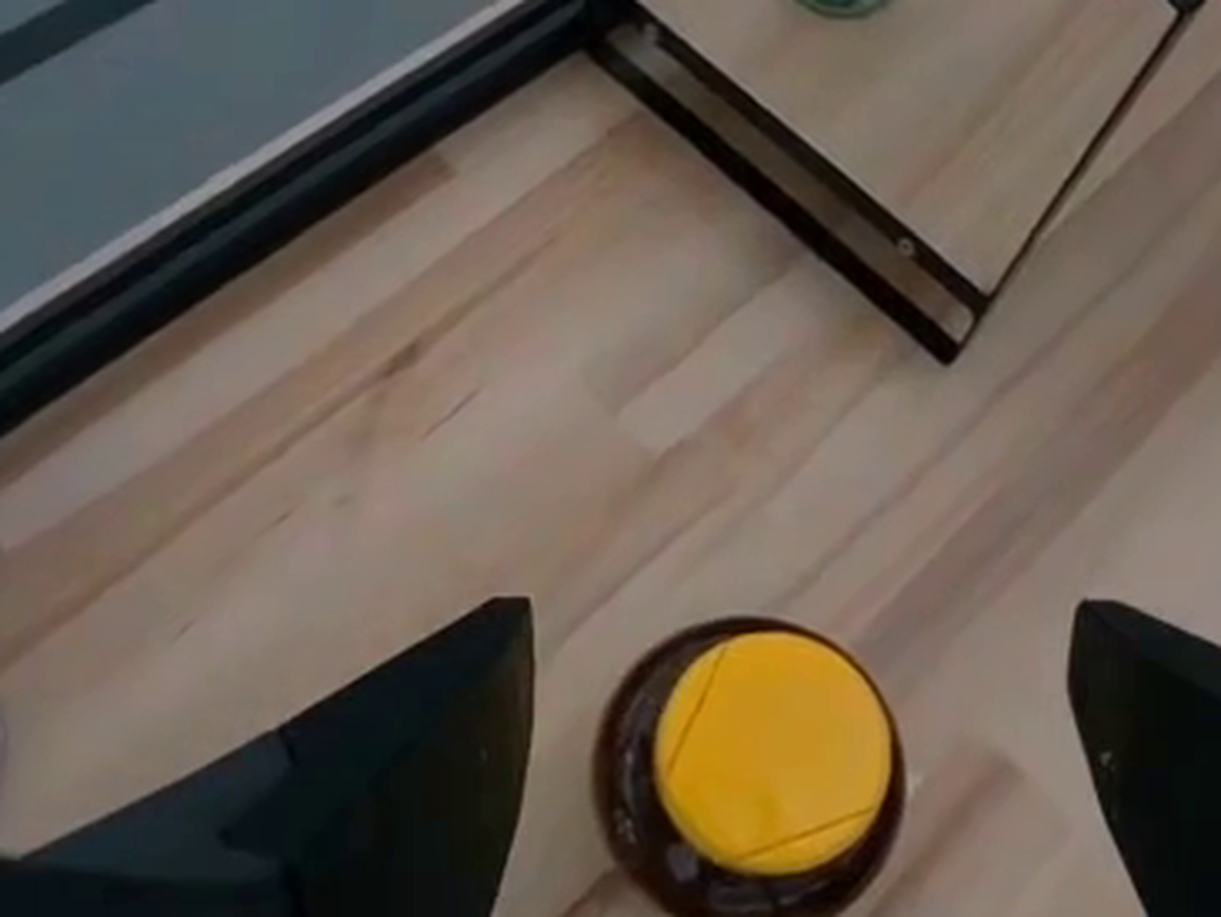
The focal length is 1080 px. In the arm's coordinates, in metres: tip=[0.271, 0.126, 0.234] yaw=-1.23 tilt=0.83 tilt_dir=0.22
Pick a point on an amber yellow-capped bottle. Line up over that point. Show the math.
Amber yellow-capped bottle: pixel (748, 785)
Where the gripper would land: (702, 830)
Error right in the image ≈ 0.008 m
Error up in the image ≈ 0.009 m
Image right, in the arm's axes = (cos(yaw), sin(yaw)) = (cos(-1.23), sin(-1.23)) = (0.334, -0.942)
Image up, in the arm's axes = (-sin(yaw), cos(yaw)) = (0.942, 0.334)
Move = error right · image right + error up · image up = 0.008 · (0.334, -0.942) + 0.009 · (0.942, 0.334) = (0.011, -0.005) m
Target = tip + move = (0.271, 0.126) + (0.011, -0.005) = (0.282, 0.121) m
Length of the move = √(0.011² + (-0.005)²) = 0.012 m
Lined up already (within 0.02 m)? 0.012 < 0.02, so yes
